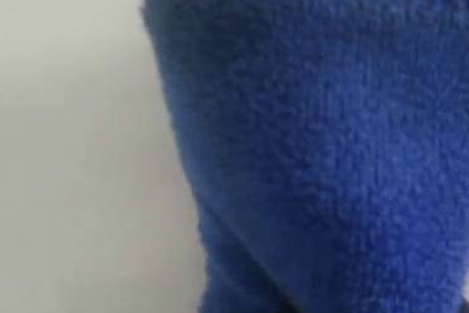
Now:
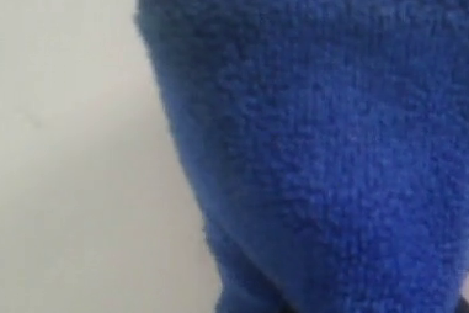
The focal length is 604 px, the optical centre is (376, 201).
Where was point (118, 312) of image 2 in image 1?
hidden
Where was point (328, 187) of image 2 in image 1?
moved
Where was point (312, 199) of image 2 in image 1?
moved
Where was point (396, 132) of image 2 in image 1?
moved
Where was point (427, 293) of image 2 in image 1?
moved
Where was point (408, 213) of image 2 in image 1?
moved
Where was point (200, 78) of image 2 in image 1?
moved
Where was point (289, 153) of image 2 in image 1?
moved
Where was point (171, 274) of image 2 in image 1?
hidden
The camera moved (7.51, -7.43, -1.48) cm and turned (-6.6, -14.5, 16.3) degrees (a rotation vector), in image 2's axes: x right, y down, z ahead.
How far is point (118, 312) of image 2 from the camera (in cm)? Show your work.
Same point in image 1: hidden, so can't triangulate
Depth ≈ 15.0 cm
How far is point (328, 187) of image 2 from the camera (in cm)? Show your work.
Same point in image 1: it moved, so can't triangulate
Depth ≈ 8.8 cm
